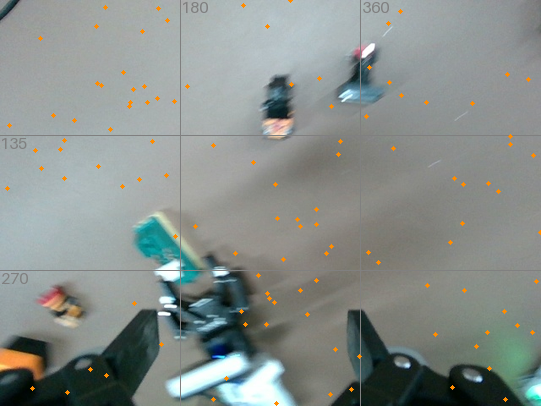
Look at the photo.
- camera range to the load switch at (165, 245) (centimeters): 49
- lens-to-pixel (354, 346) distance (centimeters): 14
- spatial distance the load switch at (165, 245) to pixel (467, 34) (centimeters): 48
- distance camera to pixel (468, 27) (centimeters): 38
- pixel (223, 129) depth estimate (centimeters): 45
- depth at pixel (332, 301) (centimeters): 55
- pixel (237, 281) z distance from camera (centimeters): 53
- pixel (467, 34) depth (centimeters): 38
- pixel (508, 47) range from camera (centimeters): 39
